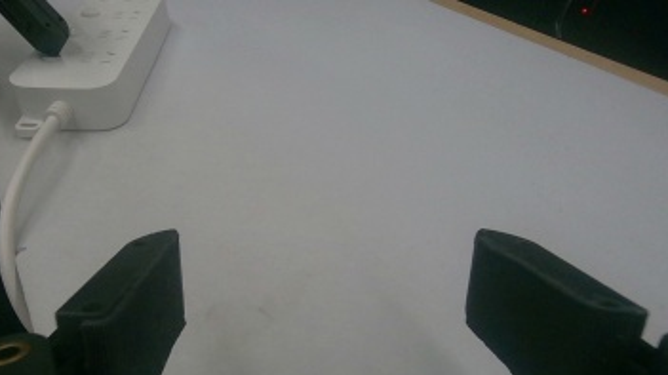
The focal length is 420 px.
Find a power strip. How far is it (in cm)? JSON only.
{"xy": [96, 78], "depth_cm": 26.5}
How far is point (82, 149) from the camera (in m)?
0.26
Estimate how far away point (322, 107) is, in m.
0.32
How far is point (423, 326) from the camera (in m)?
0.18
